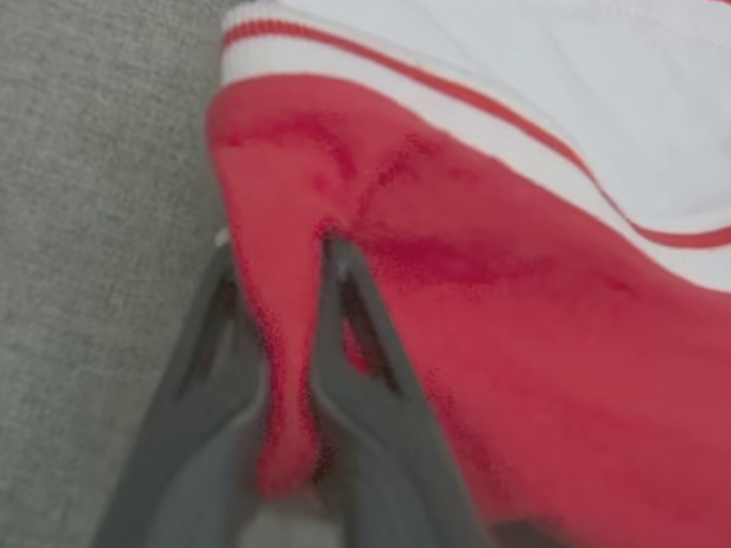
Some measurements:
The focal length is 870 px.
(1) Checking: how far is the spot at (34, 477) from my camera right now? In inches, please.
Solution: 4.5in
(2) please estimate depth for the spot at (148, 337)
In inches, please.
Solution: 5.1in
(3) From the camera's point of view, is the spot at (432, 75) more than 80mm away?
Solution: Yes
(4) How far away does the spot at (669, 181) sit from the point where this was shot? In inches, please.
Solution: 7.5in
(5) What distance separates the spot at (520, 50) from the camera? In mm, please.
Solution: 184mm
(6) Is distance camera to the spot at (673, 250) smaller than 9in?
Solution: Yes
